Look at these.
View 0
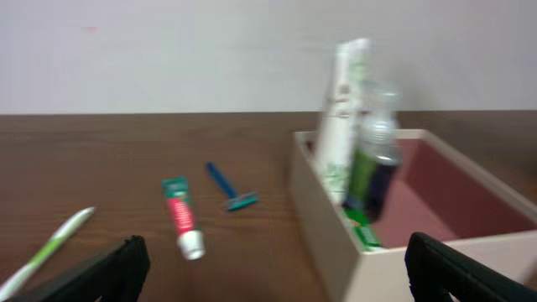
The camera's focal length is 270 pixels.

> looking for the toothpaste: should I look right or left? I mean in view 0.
left
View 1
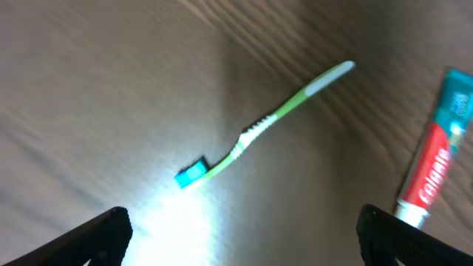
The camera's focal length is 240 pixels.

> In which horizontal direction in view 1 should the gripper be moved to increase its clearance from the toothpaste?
left
